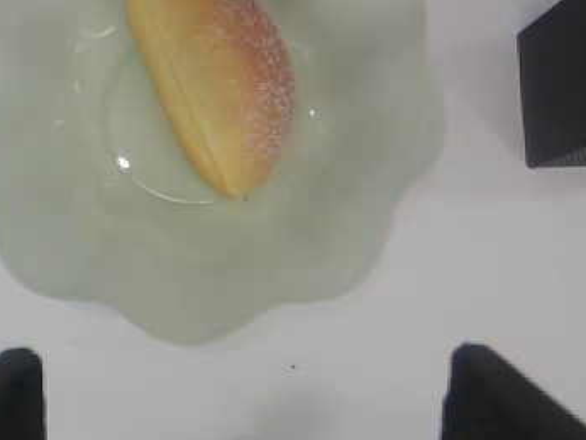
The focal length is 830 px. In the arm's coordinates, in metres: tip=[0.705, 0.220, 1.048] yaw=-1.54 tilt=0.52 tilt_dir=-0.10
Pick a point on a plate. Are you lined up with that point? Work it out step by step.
Plate: at (24, 215)
Going straight down, the gripper lands at: (191, 344)
Gap right in the image ≈ -0.073 m
Gap up in the image ≈ 0.055 m
Image right, in the arm's axes = (cos(yaw), sin(yaw)) = (cos(-1.54), sin(-1.54)) = (0.031, -1.000)
Image up, in the arm's axes = (-sin(yaw), cos(yaw)) = (1.000, 0.031)
Move = gap right × image right + gap up × image up = -0.073 × (0.031, -1.000) + 0.055 × (1.000, 0.031) = (0.053, 0.075) m
Target = tip + move = (0.705, 0.220) + (0.053, 0.075) = (0.758, 0.295) m
Distance to move = √(0.053² + 0.075²) = 0.092 m
Lined up (within 0.02 m)? 0.092 ≥ 0.02, so no
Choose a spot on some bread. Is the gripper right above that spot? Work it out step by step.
Bread: at (210, 71)
Going straight down, the gripper lands at: (191, 344)
Gap right in the image ≈ 0.007 m
Gap up in the image ≈ 0.116 m
Image right, in the arm's axes = (cos(yaw), sin(yaw)) = (cos(-1.54), sin(-1.54)) = (0.031, -1.000)
Image up, in the arm's axes = (-sin(yaw), cos(yaw)) = (1.000, 0.031)
Move = gap right × image right + gap up × image up = 0.007 × (0.031, -1.000) + 0.116 × (1.000, 0.031) = (0.116, -0.003) m
Target = tip + move = (0.705, 0.220) + (0.116, -0.003) = (0.821, 0.217) m
Distance to move = √(0.116² + (-0.003)²) = 0.116 m
Lined up (within 0.02 m)? 0.116 ≥ 0.02, so no
